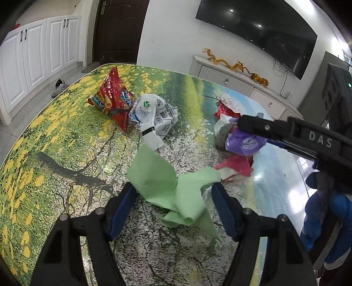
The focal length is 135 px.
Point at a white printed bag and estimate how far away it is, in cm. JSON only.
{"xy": [154, 117], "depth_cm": 15.6}
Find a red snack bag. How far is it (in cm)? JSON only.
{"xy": [109, 99], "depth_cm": 15.2}
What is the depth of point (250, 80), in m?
1.132
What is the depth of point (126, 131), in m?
0.176
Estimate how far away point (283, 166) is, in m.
0.214
